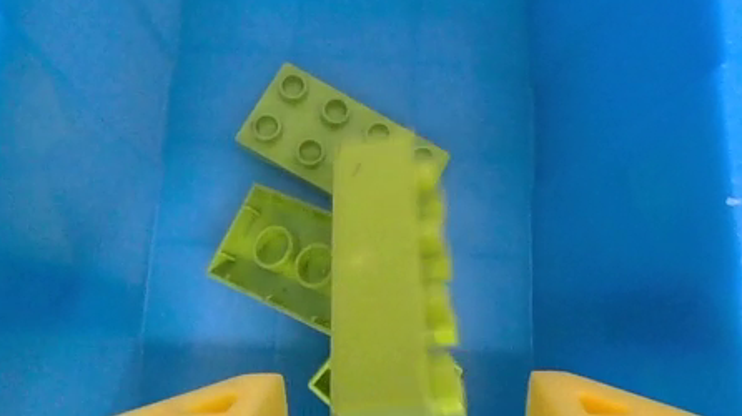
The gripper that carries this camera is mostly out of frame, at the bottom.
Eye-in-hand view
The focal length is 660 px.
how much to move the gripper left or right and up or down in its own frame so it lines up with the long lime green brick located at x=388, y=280 You'd move 0.4 centimetres to the left and 2.6 centimetres down.
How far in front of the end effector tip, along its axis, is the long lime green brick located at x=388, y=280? That'd be 6.8 centimetres.
